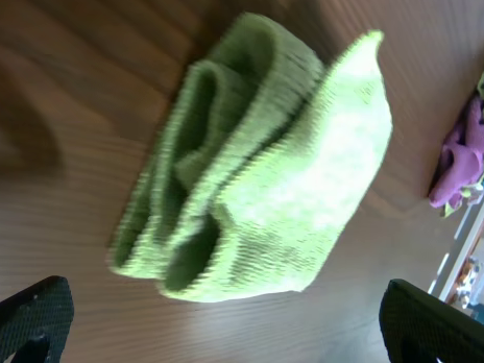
the cloth seen at (267,175) relative to gripper (millimetres; count right and down and forward as positive): 18, -13, 50
